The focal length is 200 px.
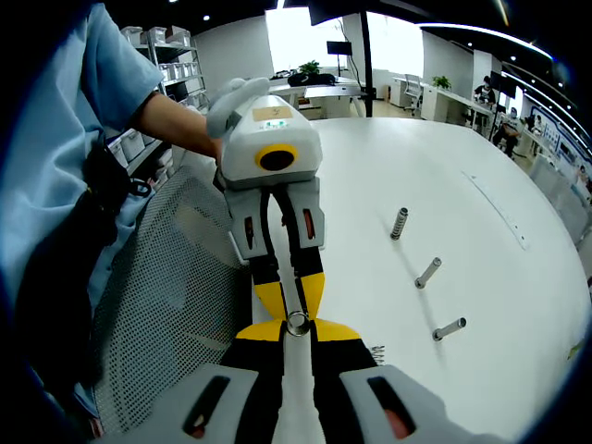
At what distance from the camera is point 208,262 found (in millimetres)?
251

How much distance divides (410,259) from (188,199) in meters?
0.338

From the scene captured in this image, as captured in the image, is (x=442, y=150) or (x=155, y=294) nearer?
(x=155, y=294)

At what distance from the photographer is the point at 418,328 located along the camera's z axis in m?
0.188

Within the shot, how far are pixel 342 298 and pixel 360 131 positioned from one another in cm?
56.7

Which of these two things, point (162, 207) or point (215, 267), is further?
point (215, 267)

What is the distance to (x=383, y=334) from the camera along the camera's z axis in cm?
19.4

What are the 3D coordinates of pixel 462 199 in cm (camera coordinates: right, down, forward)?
(37.4, -6.8, 32.7)

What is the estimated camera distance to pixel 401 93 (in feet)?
9.985

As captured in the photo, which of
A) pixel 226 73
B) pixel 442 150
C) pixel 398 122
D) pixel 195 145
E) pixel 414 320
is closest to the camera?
pixel 414 320

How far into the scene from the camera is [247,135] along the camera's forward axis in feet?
0.332

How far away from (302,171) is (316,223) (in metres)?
0.045

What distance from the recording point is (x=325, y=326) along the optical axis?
0.100m

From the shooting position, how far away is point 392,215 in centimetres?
31.9

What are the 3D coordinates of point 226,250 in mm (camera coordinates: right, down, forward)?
(-114, 33, 287)

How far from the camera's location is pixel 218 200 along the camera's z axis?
0.298m

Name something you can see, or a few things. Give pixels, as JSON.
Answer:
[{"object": "grey mesh chair", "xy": [177, 278]}, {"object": "light blue sleeve", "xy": [118, 74]}]

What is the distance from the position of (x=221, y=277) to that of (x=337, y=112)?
9.526 ft
